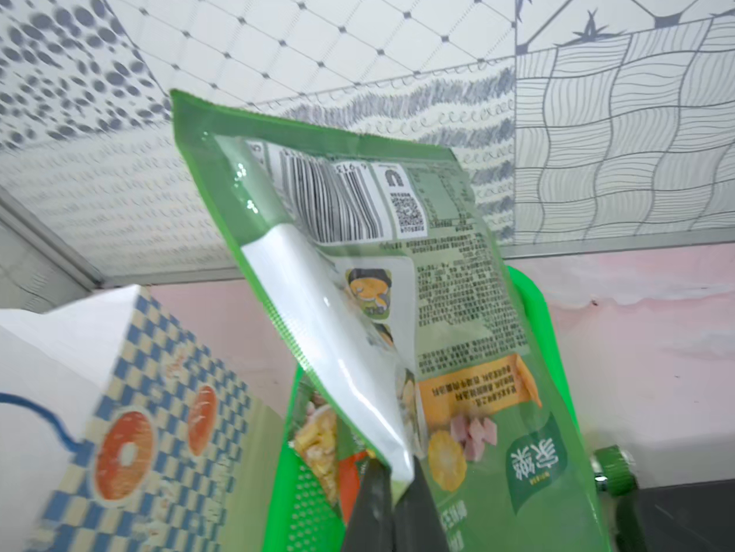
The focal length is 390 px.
Is it the spot at pixel (733, 538) or the spot at pixel (44, 389) that's closer to the camera?

the spot at pixel (733, 538)

From the camera, how far is the spot at pixel (138, 457)? I need it in cm.

about 26.0 centimetres

Quick one: depth of the spot at pixel (647, 19)? I need it in cm.

about 34.5 centimetres

Can you tell if the spot at pixel (284, 492) is more than 20 centimetres away from the camera? Return a boolean.

true

If you stretched a string from the spot at pixel (138, 457) straight to the spot at pixel (733, 538), how long would it be? I need it in cm.

about 42.0 centimetres

Given 100 centimetres, is the spot at pixel (696, 265) nearer the camera than that? Return a boolean.

true

distance the spot at pixel (44, 389) and the spot at pixel (190, 542)
I need it in cm.

about 20.7 centimetres

need distance the spot at pixel (647, 19) to the spot at pixel (696, 265)
I need it in cm.

about 29.5 centimetres

